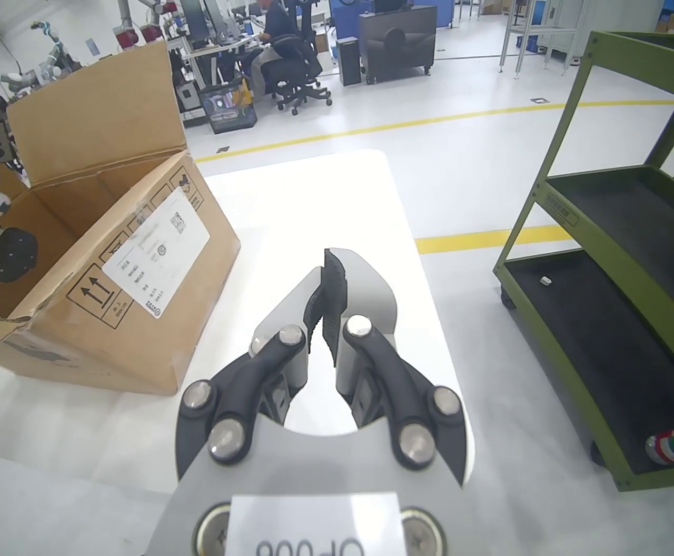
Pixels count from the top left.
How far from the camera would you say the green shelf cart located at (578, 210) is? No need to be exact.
Around 511 mm.
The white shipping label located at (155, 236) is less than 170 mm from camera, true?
No.
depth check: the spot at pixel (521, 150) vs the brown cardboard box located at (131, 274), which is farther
That would be the spot at pixel (521, 150).
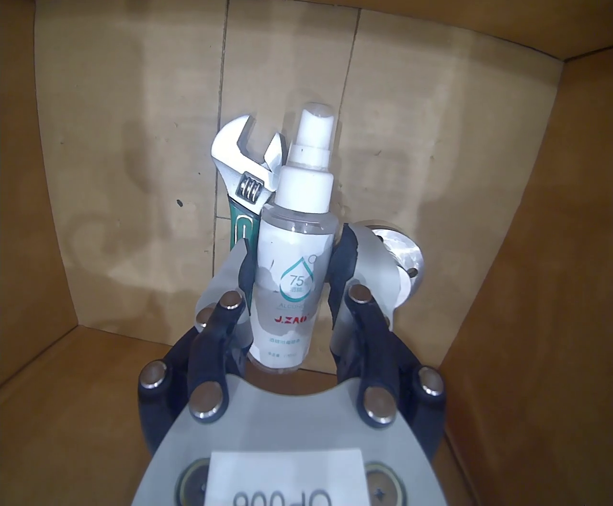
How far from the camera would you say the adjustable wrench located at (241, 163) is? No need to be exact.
Around 120 mm.
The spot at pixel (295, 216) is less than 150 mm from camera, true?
Yes.
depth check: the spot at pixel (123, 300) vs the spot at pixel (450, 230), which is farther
That would be the spot at pixel (123, 300).
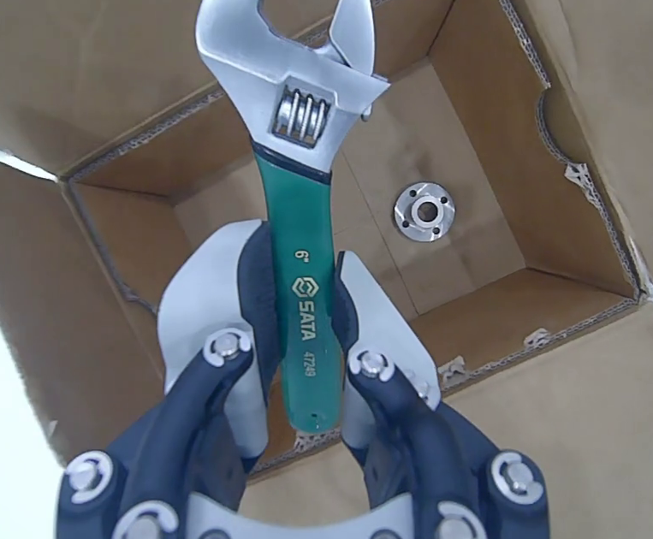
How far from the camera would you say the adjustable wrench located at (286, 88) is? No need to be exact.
Around 98 mm.
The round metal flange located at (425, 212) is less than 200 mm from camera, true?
No.
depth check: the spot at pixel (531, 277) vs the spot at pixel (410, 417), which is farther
That would be the spot at pixel (531, 277).
